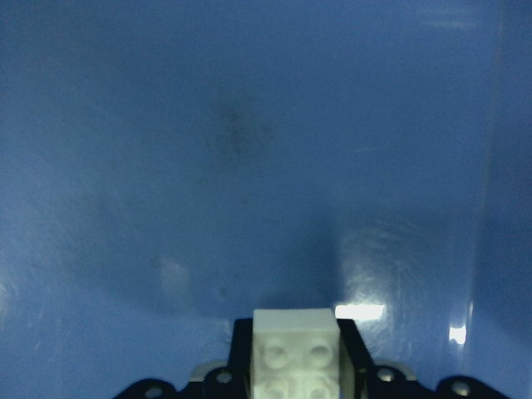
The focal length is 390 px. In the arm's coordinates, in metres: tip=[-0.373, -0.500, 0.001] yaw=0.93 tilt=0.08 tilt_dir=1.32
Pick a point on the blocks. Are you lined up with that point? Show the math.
Blocks: at (295, 350)
Going straight down, the gripper lands at: (298, 339)
Offset right in the picture ≈ -0.003 m
Offset up in the picture ≈ 0.002 m
Picture right, in the arm's axes = (cos(yaw), sin(yaw)) = (cos(0.93), sin(0.93)) = (0.598, 0.802)
Picture up, in the arm's axes = (-sin(yaw), cos(yaw)) = (-0.802, 0.598)
Move = offset right × picture right + offset up × picture up = -0.003 × (0.598, 0.802) + 0.002 × (-0.802, 0.598) = (-0.003, -0.001) m
Target = tip + move = (-0.373, -0.500) + (-0.003, -0.001) = (-0.376, -0.501) m
Length of the move = √((-0.003)² + (-0.001)²) = 0.003 m
Lined up (within 0.02 m)? 0.003 < 0.02, so yes
